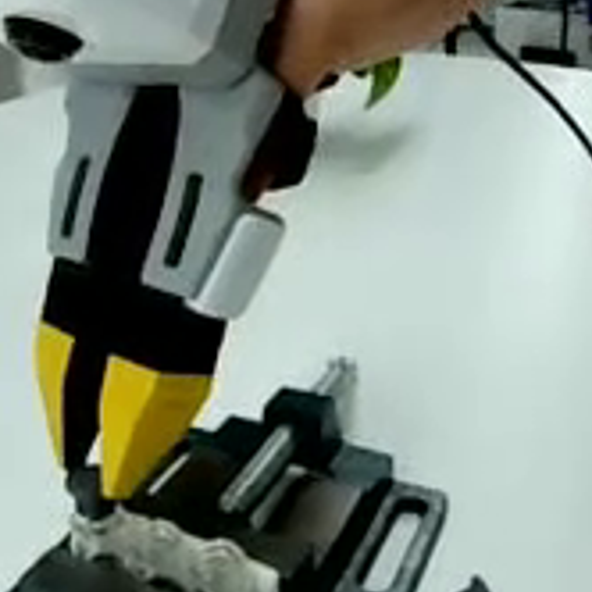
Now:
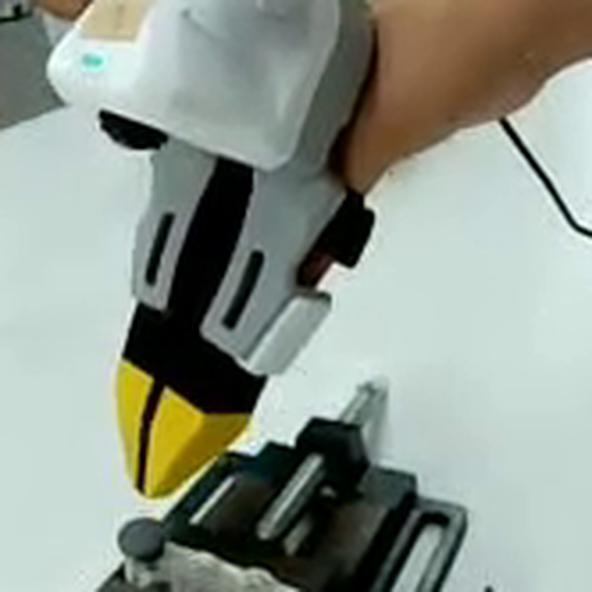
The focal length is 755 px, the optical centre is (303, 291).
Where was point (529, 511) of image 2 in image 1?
[508, 506]
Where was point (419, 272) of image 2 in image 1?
[386, 254]
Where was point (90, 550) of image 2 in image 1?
[30, 525]
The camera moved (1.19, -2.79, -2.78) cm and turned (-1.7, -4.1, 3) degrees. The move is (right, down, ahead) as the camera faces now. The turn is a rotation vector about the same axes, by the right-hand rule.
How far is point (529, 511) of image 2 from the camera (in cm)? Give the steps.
Same point in image 1: (508, 506)
Lens distortion: too large to triangulate
Depth by eye ≈ 35.0 cm
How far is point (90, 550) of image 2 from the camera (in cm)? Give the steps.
Same point in image 1: (30, 525)
Lens distortion: too large to triangulate
Depth by eye ≈ 34.7 cm
